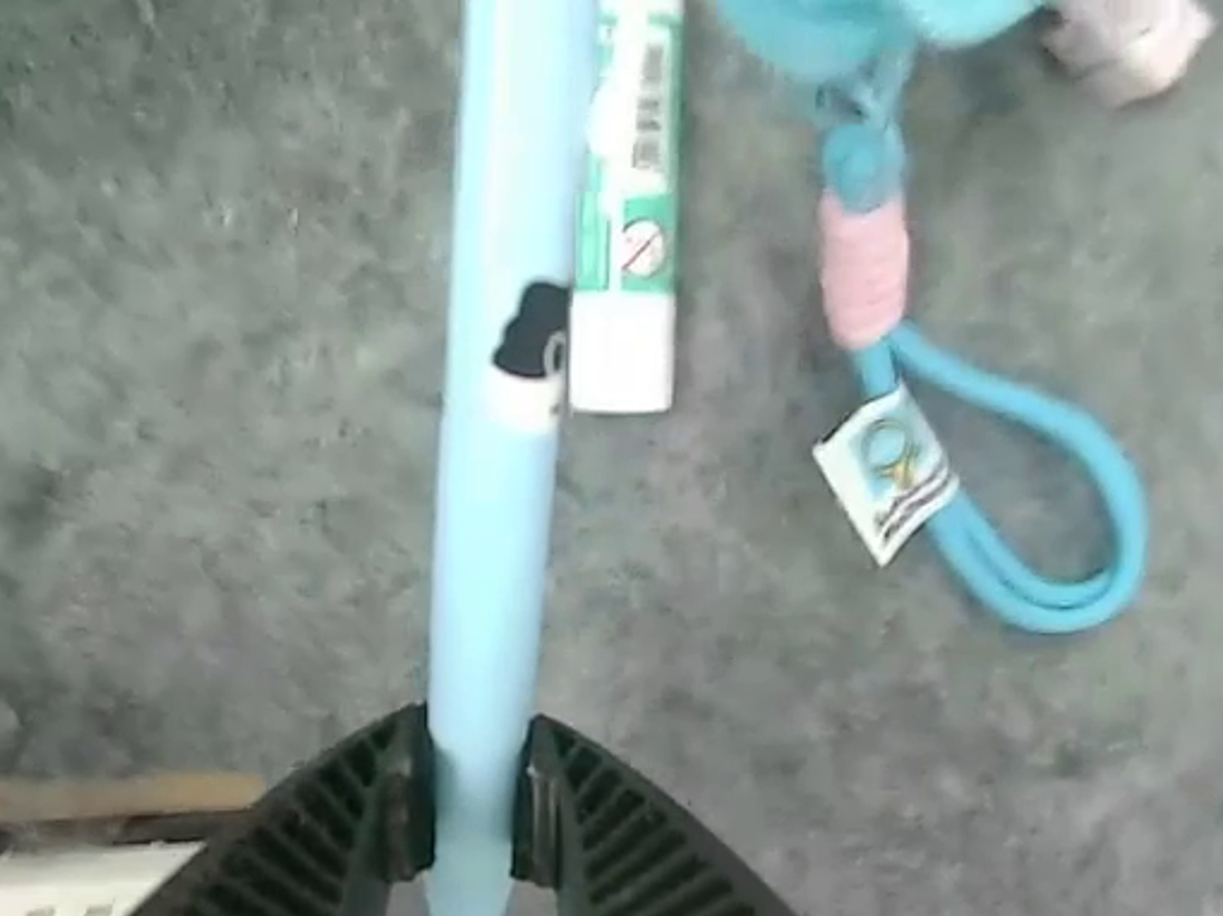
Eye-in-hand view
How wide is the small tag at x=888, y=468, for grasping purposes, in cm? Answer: 2.4 centimeters.
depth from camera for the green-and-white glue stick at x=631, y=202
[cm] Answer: 20.0 centimeters.
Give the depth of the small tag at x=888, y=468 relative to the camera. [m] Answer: 0.227 meters.
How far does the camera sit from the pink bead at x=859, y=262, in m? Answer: 0.205 meters.
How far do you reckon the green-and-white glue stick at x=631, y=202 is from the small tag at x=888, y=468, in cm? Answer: 7.7 centimeters.
